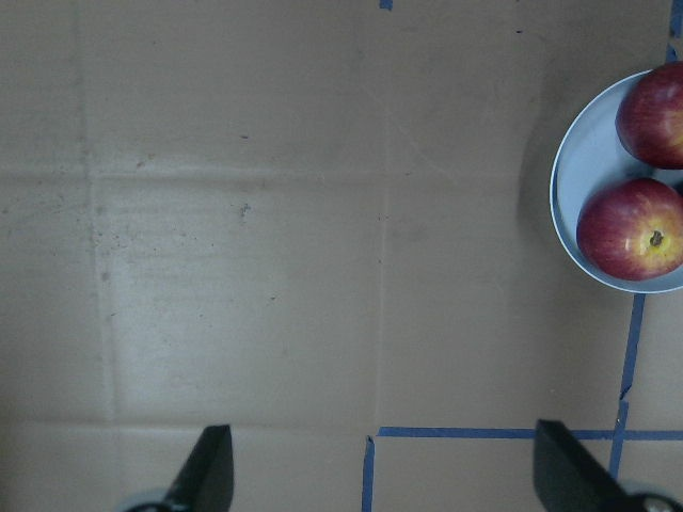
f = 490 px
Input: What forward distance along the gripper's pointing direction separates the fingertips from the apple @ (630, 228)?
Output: approx. 207 mm
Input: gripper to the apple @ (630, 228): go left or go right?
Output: right
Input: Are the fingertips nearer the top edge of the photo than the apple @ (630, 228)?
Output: no
